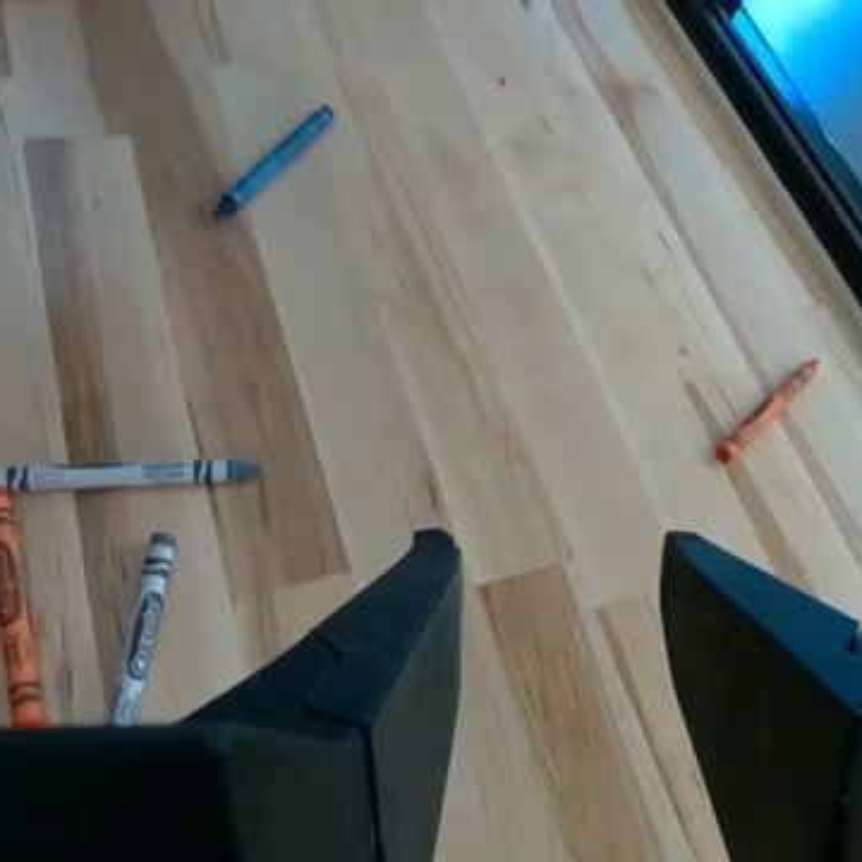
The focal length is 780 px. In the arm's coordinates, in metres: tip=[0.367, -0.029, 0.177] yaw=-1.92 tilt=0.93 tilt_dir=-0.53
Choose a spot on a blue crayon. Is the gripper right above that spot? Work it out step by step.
Blue crayon: pixel (271, 164)
Spot straight below the gripper: (400, 760)
Error right in the picture: about -0.083 m
Error up in the picture: about 0.260 m
Picture right, in the arm's axes = (cos(yaw), sin(yaw)) = (cos(-1.92), sin(-1.92)) = (-0.342, -0.940)
Picture up, in the arm's axes = (-sin(yaw), cos(yaw)) = (0.940, -0.342)
Move = error right * picture right + error up * picture up = -0.083 * (-0.342, -0.940) + 0.260 * (0.940, -0.342) = (0.273, -0.011) m
Target = tip + move = (0.367, -0.029) + (0.273, -0.011) = (0.640, -0.040) m
Distance to move = sqrt(0.273^2 + (-0.011)^2) = 0.273 m
Lined up (within 0.02 m)? 0.273 >= 0.02, so no
